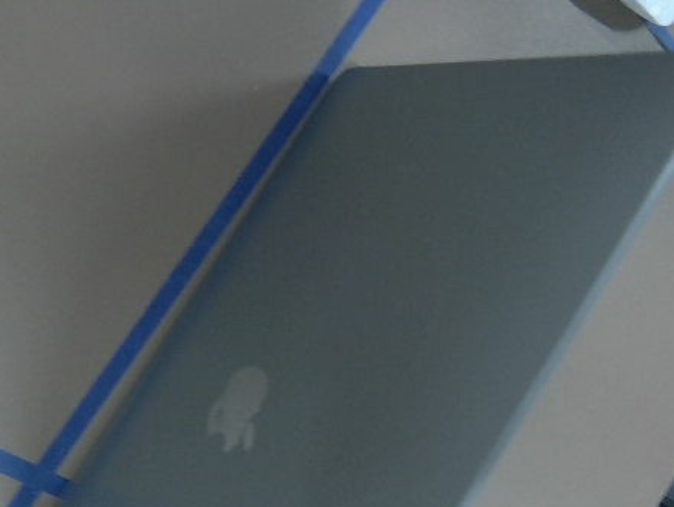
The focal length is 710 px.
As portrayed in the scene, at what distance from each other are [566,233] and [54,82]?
0.748 ft

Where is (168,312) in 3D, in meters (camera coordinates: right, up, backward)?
(-0.082, -0.029, -0.343)

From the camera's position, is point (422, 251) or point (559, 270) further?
point (422, 251)

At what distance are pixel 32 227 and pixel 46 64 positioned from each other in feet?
0.235

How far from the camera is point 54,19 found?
0.299 m

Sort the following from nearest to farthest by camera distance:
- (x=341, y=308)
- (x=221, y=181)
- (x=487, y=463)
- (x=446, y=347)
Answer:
(x=487, y=463)
(x=446, y=347)
(x=341, y=308)
(x=221, y=181)

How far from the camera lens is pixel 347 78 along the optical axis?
34.5 cm

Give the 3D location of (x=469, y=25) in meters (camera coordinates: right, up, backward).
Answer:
(0.072, 0.124, -0.384)

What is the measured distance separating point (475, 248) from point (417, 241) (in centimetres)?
2.7

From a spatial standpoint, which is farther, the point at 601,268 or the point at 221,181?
the point at 221,181

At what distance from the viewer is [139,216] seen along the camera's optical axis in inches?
12.98

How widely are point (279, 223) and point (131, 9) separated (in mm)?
116

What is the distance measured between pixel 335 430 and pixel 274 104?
18.7 cm

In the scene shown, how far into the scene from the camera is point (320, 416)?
0.729 ft

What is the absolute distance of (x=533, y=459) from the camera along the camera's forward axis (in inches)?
18.16

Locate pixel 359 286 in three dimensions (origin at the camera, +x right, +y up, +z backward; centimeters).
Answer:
(0.8, -1.2, -24.4)

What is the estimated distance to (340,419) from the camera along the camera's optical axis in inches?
8.45

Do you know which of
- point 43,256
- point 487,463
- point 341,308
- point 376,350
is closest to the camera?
point 487,463

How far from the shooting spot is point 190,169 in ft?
1.101

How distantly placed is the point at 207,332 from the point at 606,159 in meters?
0.188

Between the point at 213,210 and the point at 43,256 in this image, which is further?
the point at 213,210

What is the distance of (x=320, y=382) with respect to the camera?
23.1 centimetres

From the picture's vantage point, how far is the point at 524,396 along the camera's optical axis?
17.0 cm
